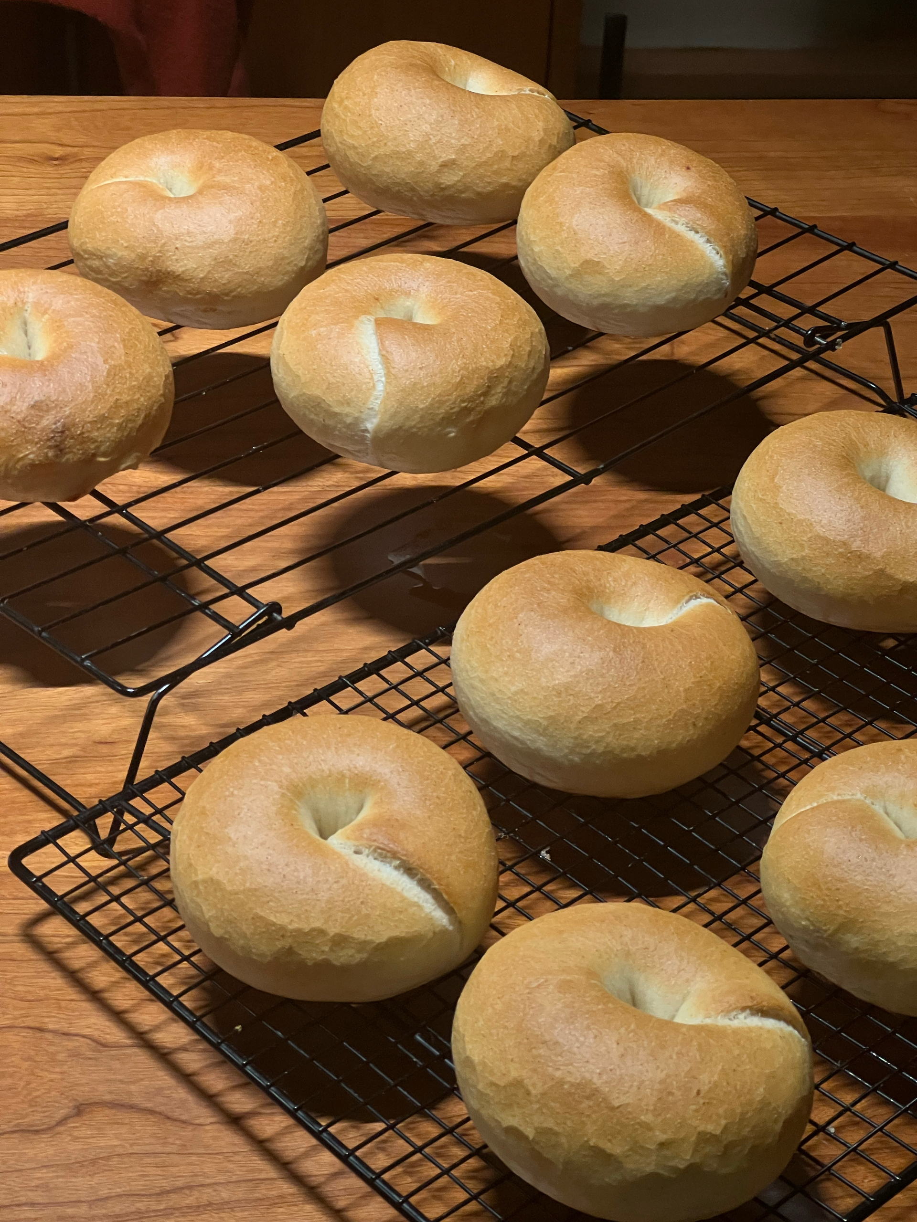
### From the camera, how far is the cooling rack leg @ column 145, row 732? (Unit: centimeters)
79.1 centimeters

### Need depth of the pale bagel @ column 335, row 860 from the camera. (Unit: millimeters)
717 millimeters

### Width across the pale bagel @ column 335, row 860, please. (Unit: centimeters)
10.3 centimeters

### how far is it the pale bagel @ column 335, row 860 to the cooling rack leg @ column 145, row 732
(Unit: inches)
4.2 inches

